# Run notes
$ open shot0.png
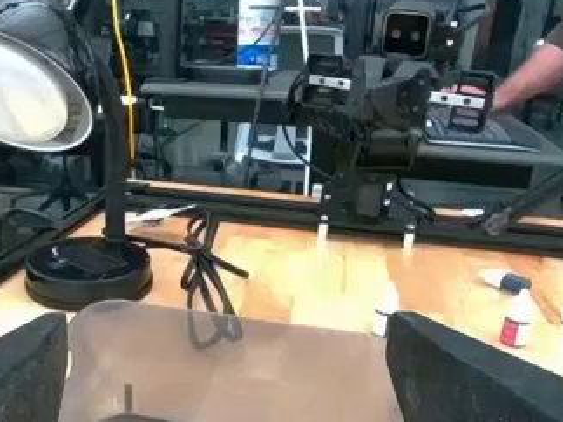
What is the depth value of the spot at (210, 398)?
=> about 36.5 cm
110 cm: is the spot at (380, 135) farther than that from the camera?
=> no
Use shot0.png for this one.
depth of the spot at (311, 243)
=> about 71.7 cm
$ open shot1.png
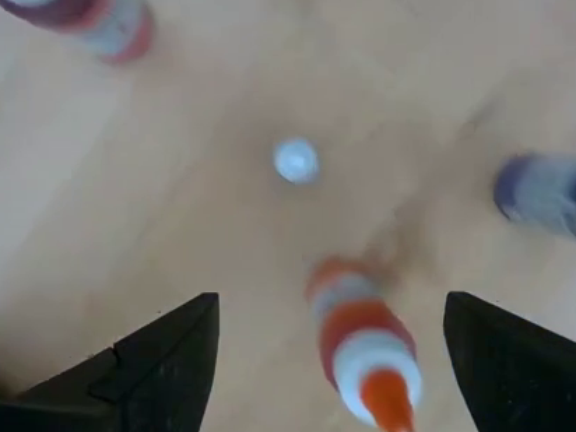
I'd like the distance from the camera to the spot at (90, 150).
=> about 22.4 cm
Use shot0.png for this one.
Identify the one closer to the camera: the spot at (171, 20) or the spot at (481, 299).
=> the spot at (481, 299)
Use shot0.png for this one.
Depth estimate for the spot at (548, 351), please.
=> about 52.0 cm
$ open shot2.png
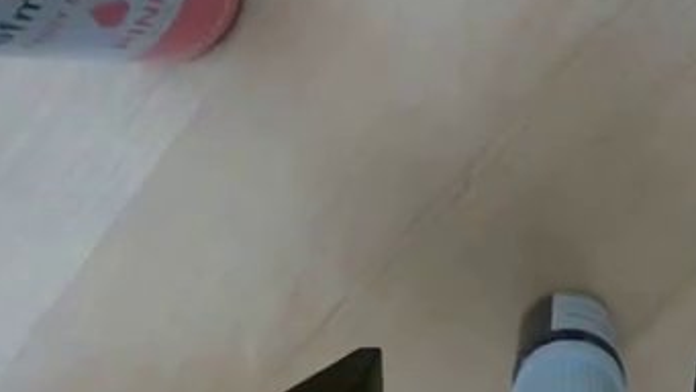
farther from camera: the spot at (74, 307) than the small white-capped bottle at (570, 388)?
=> yes
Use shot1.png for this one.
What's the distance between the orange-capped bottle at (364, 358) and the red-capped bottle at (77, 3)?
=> about 14.8 cm
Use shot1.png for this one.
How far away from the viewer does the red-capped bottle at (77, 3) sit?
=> about 14.5 cm
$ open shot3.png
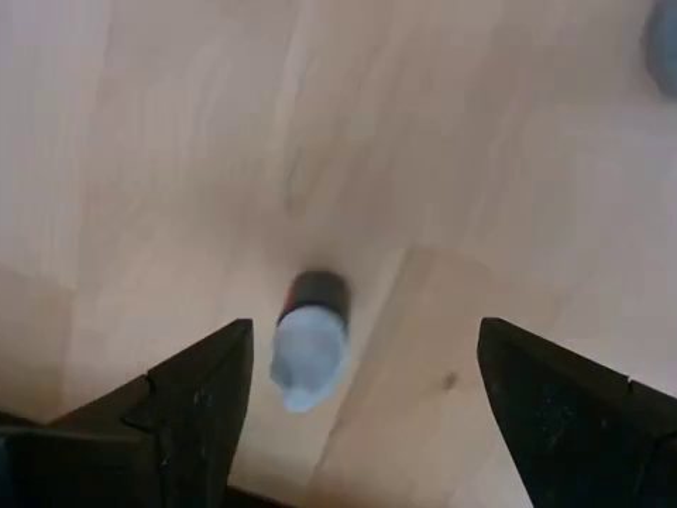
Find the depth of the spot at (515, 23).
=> about 11.1 cm
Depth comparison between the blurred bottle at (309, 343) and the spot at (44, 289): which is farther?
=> the spot at (44, 289)
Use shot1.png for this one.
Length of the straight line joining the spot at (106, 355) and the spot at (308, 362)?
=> about 19.2 cm
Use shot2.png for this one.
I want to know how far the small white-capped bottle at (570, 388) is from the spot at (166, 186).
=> about 9.2 cm
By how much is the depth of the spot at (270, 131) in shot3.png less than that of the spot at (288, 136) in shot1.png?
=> 10.4 cm
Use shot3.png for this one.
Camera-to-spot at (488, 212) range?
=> about 12.7 cm
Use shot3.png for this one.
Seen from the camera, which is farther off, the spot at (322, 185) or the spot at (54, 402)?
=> the spot at (54, 402)
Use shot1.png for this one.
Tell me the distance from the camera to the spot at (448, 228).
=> about 23.7 cm
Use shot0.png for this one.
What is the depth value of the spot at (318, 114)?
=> about 66.7 cm
